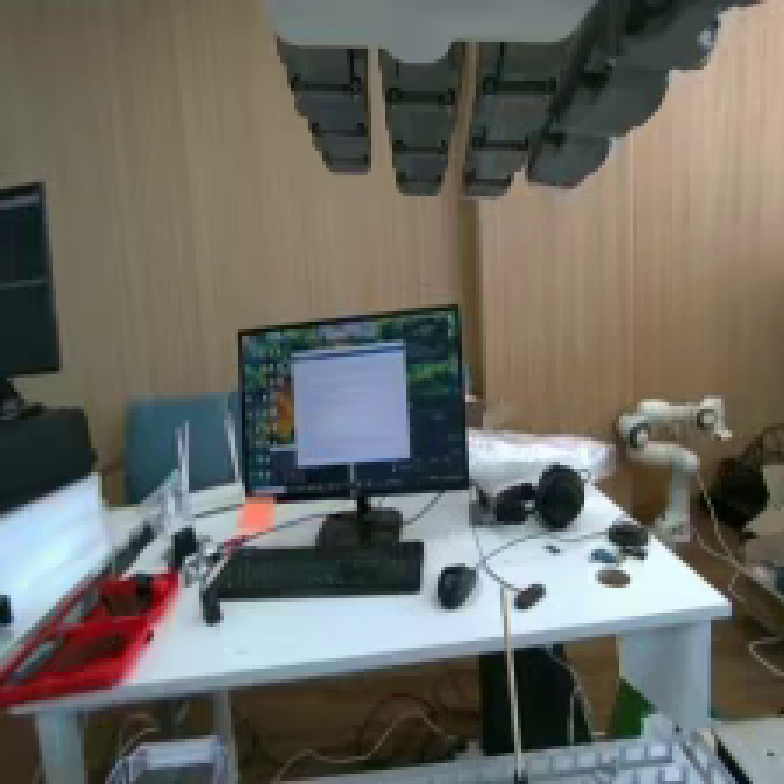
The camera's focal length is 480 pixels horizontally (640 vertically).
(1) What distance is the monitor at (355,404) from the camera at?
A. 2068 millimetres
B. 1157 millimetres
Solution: B
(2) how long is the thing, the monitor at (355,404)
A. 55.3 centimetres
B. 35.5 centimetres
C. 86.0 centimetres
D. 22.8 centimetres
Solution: A
